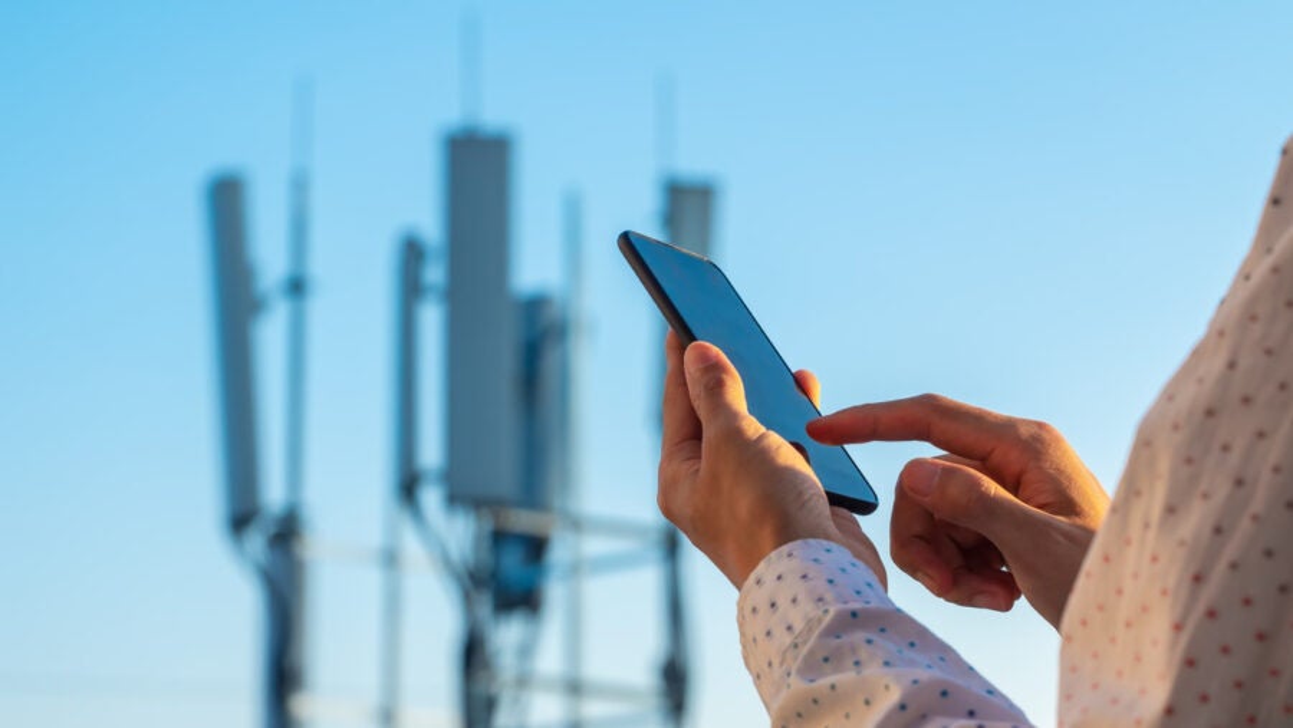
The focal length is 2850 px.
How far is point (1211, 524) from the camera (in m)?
0.746
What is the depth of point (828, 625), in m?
0.860
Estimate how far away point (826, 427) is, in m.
1.113
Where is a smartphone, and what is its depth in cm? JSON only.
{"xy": [749, 355], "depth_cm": 112.4}
